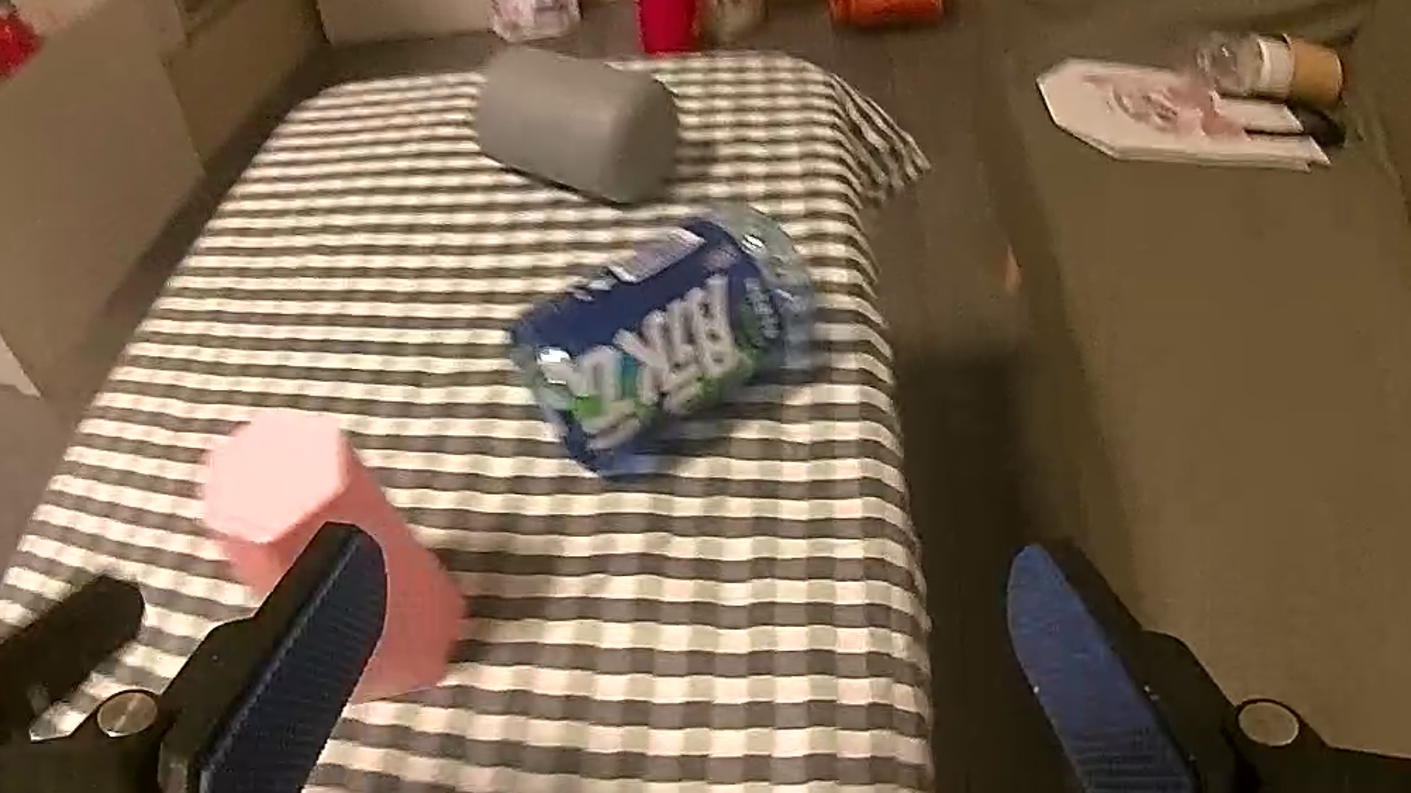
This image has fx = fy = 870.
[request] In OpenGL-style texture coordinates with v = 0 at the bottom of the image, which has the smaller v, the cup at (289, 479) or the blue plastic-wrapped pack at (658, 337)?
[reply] the cup
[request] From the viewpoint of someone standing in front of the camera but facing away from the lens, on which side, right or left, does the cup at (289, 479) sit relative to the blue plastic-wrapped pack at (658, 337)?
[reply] left
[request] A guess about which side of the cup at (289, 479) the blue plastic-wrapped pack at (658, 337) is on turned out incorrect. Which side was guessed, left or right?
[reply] left
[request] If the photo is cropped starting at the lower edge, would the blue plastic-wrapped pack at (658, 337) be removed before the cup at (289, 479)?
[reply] no
